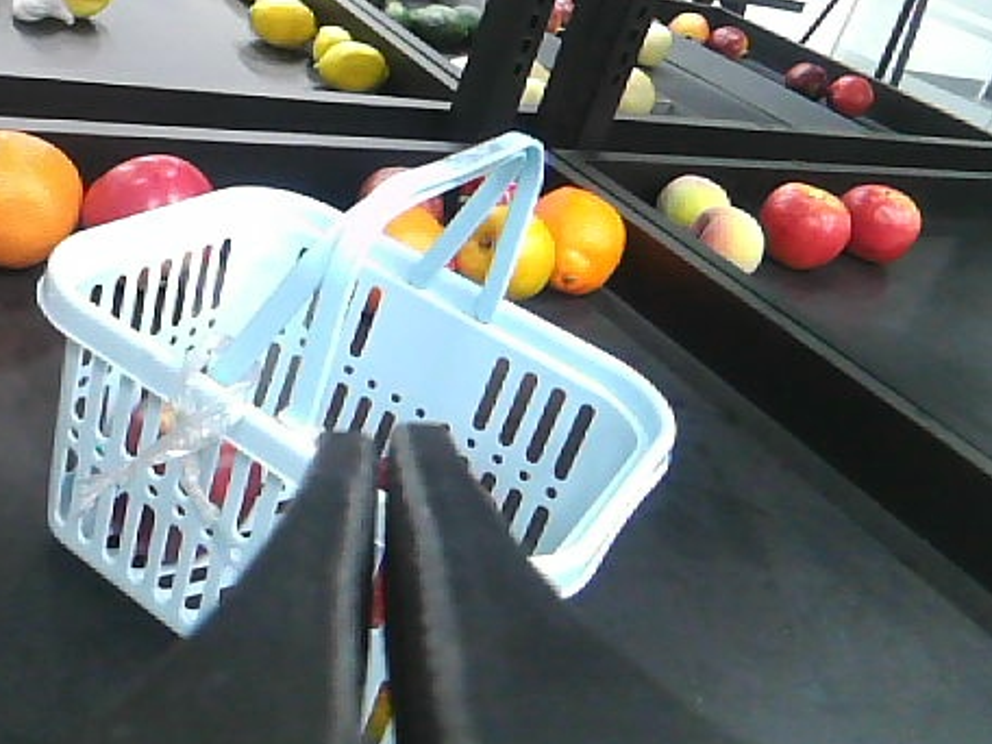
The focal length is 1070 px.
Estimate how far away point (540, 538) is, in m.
0.563
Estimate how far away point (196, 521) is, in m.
0.457
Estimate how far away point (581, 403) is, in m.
0.534
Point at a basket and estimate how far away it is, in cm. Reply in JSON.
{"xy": [262, 340], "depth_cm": 40.9}
